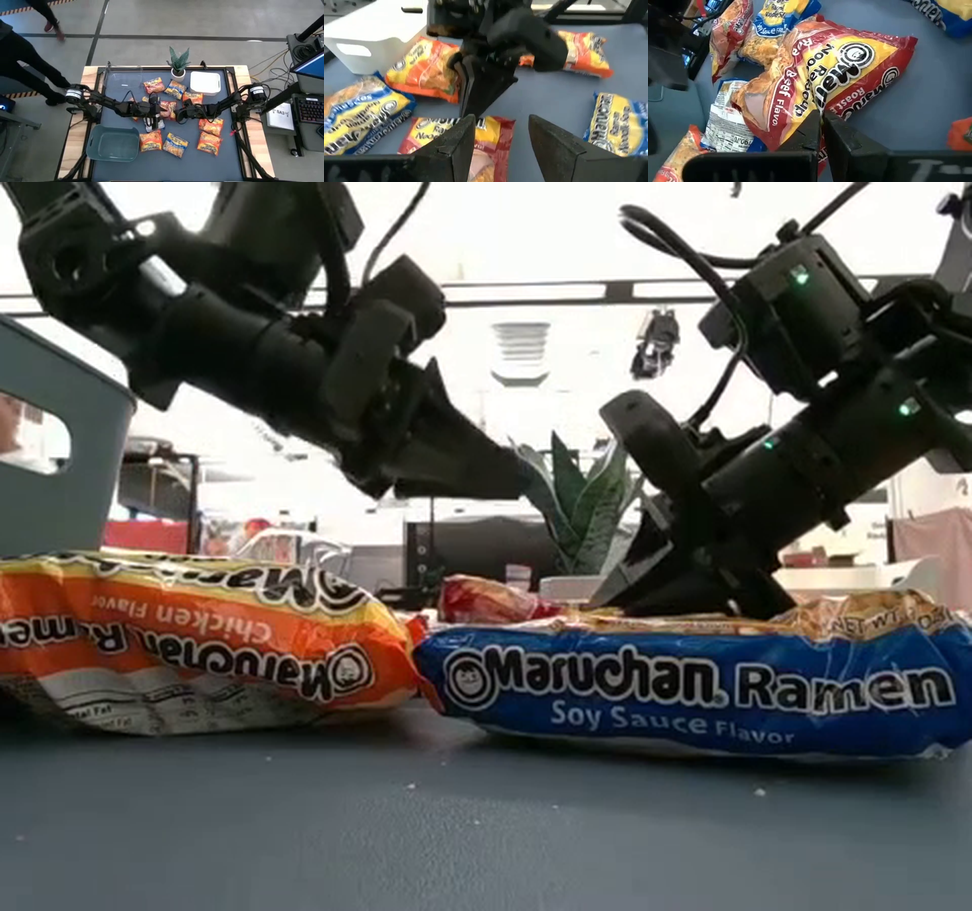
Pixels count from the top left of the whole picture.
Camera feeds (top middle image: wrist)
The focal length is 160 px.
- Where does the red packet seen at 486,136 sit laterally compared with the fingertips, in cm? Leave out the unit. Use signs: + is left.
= +1.2
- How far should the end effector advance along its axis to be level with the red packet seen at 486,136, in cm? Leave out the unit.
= 5.0
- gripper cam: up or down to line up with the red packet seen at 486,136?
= down
